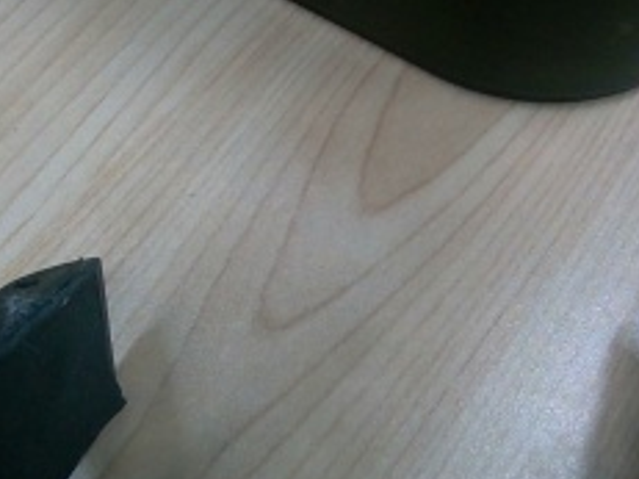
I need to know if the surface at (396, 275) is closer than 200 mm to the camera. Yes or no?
yes
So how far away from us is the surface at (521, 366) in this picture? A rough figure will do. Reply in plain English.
It's roughly 95 mm from the lens.
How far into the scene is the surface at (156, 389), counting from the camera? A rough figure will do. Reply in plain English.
About 96 mm from the camera.
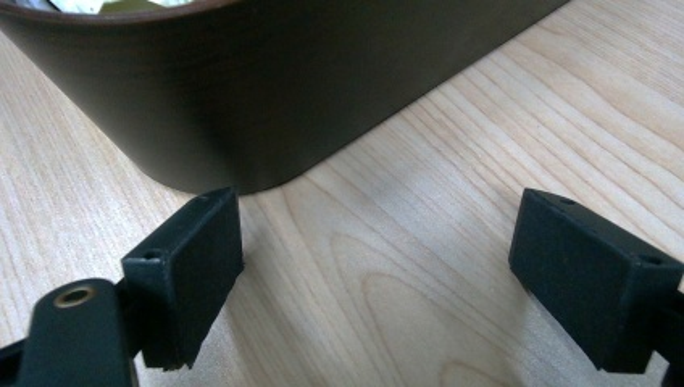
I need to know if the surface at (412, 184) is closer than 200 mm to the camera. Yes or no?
yes
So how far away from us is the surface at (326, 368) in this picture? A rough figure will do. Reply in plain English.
It's roughly 88 mm from the lens.
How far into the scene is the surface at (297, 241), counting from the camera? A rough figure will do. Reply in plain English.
About 104 mm from the camera.
